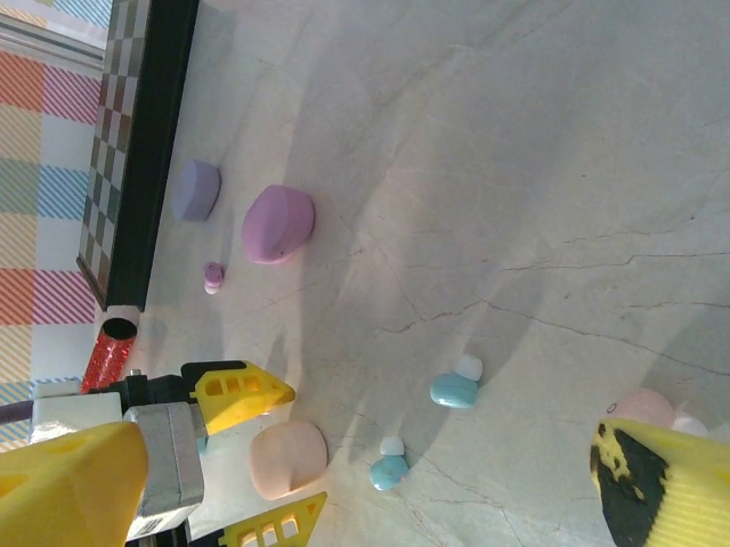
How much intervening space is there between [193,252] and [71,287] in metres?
0.450

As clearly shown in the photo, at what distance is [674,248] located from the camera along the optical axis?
0.475 feet

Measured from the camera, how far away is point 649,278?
150 millimetres

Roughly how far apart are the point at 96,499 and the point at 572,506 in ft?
0.522

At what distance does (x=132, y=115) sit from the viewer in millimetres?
462

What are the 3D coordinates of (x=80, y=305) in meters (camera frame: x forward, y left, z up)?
(0.748, 0.470, -0.052)

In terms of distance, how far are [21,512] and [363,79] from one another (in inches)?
9.96

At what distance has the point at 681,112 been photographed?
145 mm

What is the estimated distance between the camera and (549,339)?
17.4 cm

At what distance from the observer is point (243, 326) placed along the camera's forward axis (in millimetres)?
350

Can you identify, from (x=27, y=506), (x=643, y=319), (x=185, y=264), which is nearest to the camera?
(x=27, y=506)

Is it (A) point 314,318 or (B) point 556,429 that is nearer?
(B) point 556,429

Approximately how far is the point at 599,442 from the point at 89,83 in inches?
37.71

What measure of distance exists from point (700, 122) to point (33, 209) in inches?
33.85

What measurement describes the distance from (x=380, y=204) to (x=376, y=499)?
158 millimetres

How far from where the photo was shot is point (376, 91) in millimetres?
252

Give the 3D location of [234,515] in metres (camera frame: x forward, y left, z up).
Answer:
(0.349, 0.098, -0.189)

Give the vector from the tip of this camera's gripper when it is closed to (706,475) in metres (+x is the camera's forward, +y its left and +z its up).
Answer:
(-0.027, -0.050, 0.005)

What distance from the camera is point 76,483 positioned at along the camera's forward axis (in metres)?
0.073

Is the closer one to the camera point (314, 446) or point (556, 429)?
point (556, 429)

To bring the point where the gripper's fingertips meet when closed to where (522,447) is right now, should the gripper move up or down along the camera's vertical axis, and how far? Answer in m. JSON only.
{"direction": "down", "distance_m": 0.034}

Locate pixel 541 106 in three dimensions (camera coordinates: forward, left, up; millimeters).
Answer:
(181, -74, 68)

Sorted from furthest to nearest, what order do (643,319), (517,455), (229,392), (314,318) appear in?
(314,318) > (229,392) > (517,455) > (643,319)

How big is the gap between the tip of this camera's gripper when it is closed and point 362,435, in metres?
0.165

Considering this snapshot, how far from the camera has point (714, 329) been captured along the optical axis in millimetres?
136

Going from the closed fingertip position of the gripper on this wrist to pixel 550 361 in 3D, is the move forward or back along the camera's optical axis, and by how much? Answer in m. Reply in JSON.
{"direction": "forward", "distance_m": 0.080}

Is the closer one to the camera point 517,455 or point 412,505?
point 517,455
